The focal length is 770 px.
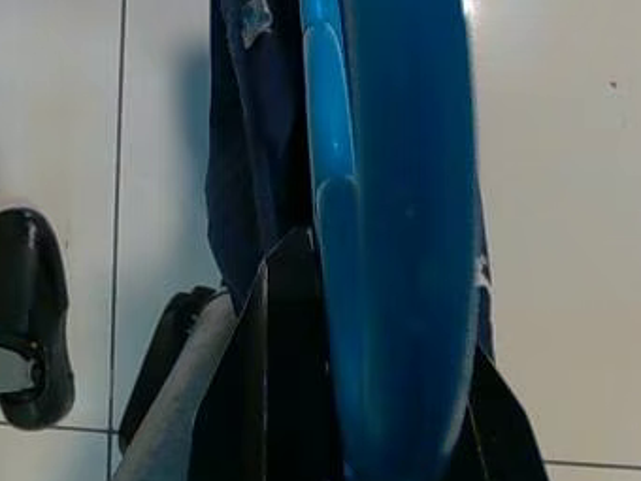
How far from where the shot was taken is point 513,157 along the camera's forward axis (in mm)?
656

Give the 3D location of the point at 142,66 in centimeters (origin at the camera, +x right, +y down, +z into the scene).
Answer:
(-15.5, -15.1, 63.5)

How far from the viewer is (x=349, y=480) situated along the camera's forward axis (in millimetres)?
70

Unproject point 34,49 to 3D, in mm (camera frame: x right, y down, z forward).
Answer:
(-250, -166, 632)

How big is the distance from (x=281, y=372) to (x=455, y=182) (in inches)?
1.08

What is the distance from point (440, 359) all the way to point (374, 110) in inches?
0.79

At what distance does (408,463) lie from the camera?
0.218 feet

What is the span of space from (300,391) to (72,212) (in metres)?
0.63

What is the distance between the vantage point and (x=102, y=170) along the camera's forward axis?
0.66 m

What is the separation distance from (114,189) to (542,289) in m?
0.39

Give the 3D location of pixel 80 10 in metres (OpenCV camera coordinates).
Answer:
(-0.209, -0.200, 0.626)

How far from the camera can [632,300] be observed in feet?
2.24

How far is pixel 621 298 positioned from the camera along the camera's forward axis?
0.68 meters

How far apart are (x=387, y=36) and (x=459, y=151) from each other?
1.1 cm

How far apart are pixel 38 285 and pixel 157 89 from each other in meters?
0.20

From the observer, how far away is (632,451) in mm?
706

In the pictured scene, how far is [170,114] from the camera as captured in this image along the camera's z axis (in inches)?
25.53

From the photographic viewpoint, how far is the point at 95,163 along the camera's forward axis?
65.4cm
